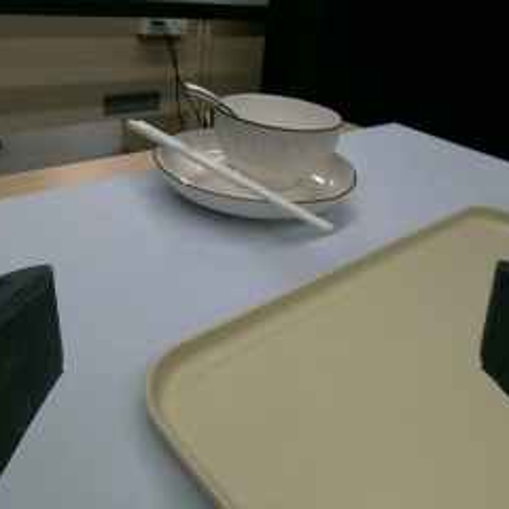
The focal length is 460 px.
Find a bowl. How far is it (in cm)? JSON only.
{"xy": [276, 136], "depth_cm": 35.6}
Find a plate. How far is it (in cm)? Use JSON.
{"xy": [227, 200], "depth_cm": 33.8}
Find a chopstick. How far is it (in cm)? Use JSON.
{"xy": [230, 172], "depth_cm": 35.6}
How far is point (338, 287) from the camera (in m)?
0.296
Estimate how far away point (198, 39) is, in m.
1.458
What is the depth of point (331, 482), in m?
0.181
